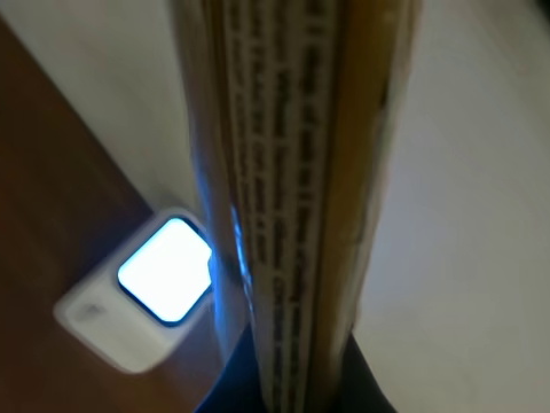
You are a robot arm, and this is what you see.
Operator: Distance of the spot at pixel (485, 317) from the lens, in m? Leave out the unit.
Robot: 0.286
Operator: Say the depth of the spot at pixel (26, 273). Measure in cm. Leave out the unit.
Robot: 32.9
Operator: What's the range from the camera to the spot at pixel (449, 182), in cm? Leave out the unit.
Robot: 25.8
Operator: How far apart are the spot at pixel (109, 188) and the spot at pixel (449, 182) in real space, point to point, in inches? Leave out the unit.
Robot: 13.7
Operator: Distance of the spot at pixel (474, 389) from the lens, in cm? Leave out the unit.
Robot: 31.9
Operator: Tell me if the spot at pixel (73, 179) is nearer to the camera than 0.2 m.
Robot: No
